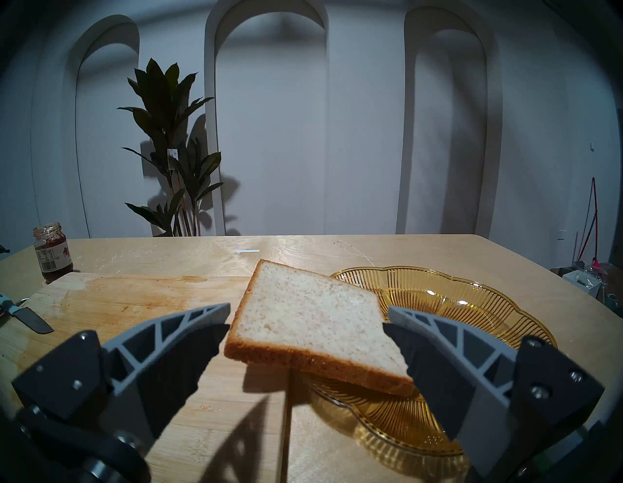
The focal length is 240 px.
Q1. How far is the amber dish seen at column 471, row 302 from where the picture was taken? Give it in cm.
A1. Depth: 23.1 centimeters.

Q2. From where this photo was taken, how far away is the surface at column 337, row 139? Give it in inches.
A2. It's 59.5 inches away.

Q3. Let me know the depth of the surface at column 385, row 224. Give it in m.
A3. It's about 1.683 meters away.

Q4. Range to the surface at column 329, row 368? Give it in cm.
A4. Depth: 14.0 centimeters.

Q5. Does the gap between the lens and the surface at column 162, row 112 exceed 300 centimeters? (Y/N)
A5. N

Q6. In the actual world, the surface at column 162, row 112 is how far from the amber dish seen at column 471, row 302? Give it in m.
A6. Around 1.606 meters.

